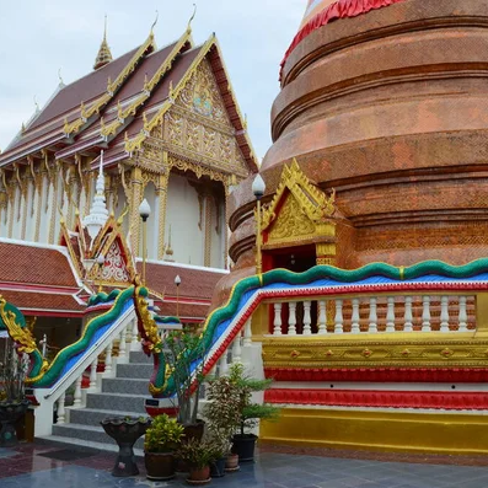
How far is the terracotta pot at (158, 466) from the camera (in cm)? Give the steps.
Edges: (144, 465), (176, 465)
Physical size: about 26.1 cm
Size in pixels = 176 - 144 = 32 px
Focal length: about 650 px
Depth = focal length * physical size / size in pixels = 650 * 26.1 / 32 = 530.2 cm
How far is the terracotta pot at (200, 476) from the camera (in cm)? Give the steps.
Edges: (186, 477), (211, 477)
Physical size: about 19.4 cm
Size in pixels = 211 - 186 = 25 px
Depth = focal length * physical size / size in pixels = 650 * 19.4 / 25 = 504.4 cm
